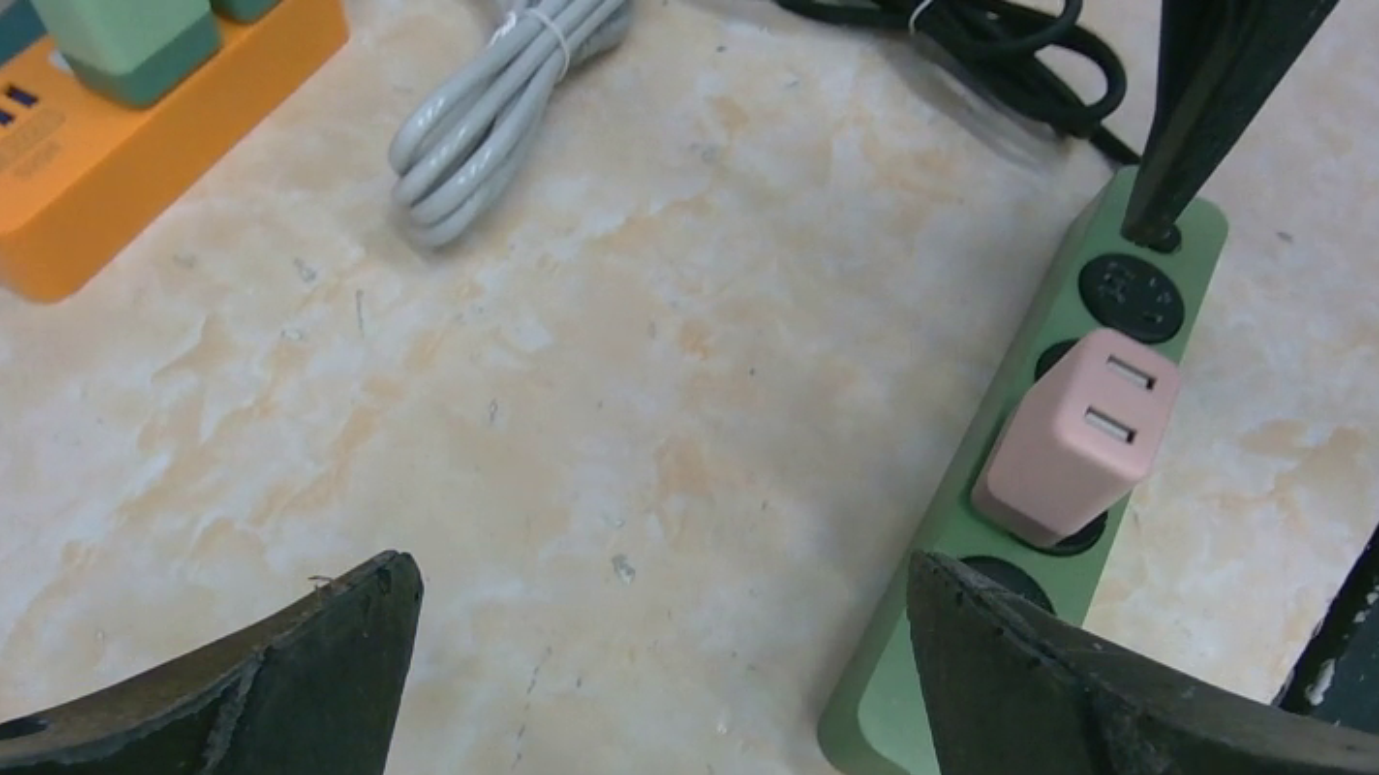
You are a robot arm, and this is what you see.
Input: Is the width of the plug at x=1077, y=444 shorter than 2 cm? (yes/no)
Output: no
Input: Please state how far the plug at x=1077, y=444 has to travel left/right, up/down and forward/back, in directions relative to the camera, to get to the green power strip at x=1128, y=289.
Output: right by 6.1 cm, up by 5.4 cm, forward by 8.6 cm
